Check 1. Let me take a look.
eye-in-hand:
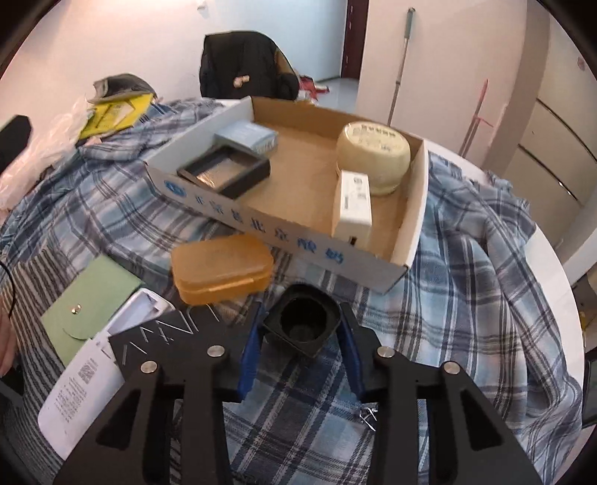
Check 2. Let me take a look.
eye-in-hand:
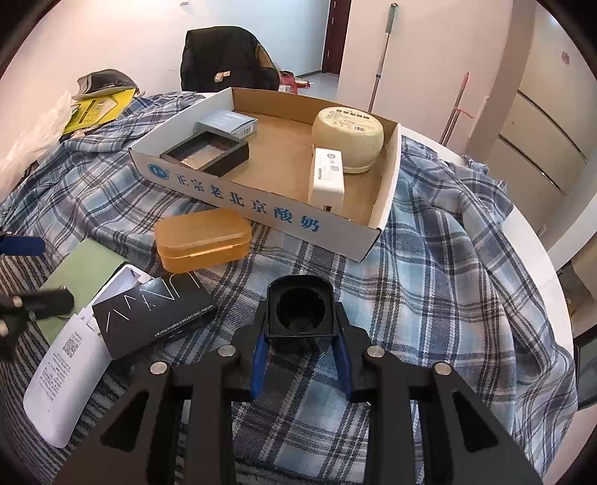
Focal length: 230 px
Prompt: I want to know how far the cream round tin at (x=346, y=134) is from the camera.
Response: 183 mm

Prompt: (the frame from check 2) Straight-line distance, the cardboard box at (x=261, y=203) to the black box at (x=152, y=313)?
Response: 98 mm

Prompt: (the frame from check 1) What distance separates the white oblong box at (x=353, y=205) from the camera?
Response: 137 mm

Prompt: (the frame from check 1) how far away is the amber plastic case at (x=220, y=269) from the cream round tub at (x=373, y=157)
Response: 149 mm

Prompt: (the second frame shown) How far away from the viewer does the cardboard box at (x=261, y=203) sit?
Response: 152 mm

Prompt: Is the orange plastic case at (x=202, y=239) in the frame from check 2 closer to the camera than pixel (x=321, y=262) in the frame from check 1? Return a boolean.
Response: true

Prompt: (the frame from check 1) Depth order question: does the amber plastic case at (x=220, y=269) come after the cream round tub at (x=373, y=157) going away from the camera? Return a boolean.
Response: false

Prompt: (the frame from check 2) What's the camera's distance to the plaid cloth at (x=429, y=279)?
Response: 157 mm

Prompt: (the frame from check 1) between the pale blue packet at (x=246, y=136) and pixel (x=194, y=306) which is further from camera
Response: the pale blue packet at (x=246, y=136)

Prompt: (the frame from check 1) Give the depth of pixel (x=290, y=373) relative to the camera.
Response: 121 mm

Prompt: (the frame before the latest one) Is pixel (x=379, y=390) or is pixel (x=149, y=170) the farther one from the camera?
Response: pixel (x=149, y=170)

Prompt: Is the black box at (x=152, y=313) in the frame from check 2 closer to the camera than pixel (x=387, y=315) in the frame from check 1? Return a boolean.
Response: true

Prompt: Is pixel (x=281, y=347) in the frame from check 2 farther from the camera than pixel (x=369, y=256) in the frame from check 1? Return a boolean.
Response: false

